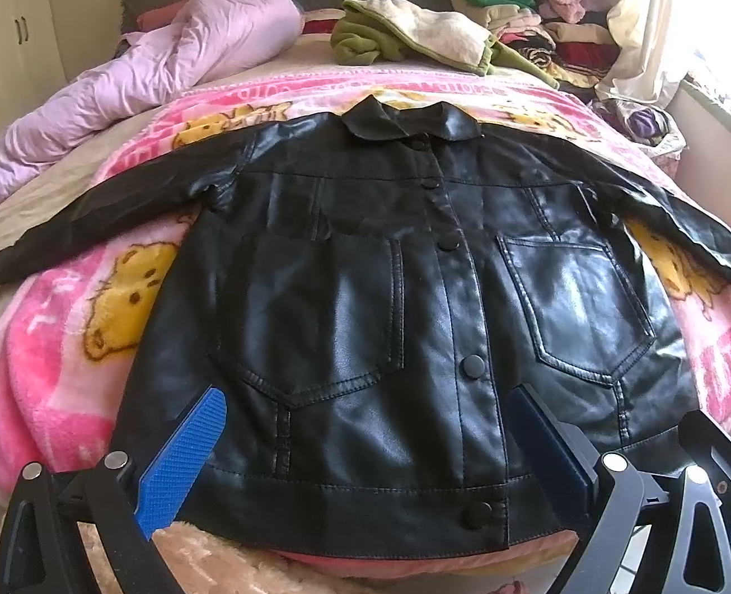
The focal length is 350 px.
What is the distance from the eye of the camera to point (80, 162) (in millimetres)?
519

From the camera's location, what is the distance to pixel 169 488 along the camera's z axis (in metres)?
0.070

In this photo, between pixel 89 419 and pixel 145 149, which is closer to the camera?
pixel 89 419

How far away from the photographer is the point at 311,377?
0.677 feet

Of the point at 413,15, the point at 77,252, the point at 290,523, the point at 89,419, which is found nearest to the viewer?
the point at 290,523

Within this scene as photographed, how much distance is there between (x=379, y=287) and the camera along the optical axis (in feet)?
0.819

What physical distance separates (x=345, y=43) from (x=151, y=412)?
1.020m

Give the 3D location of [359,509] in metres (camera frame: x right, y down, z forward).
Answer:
(-0.003, 0.117, 0.165)

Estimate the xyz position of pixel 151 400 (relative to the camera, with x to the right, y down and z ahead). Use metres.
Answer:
(-0.131, 0.064, 0.176)

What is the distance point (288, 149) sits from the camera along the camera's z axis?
389 millimetres

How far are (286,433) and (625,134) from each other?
69.66 inches

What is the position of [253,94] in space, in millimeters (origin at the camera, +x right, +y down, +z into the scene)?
(-225, -410, 586)

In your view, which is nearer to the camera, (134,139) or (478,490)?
(478,490)

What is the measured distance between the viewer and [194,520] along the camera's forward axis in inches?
5.79

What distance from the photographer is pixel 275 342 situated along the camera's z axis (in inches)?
8.60

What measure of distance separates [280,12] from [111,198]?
94.5 cm

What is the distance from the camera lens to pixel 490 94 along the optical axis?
0.643 metres

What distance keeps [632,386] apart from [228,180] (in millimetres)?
425

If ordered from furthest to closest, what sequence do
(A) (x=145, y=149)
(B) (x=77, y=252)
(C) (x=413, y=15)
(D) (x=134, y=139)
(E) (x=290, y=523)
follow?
(C) (x=413, y=15), (D) (x=134, y=139), (A) (x=145, y=149), (B) (x=77, y=252), (E) (x=290, y=523)

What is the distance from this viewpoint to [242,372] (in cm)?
20.4

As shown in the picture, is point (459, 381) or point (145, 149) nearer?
point (459, 381)

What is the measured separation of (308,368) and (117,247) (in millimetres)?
272

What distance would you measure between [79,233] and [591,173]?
0.637 metres
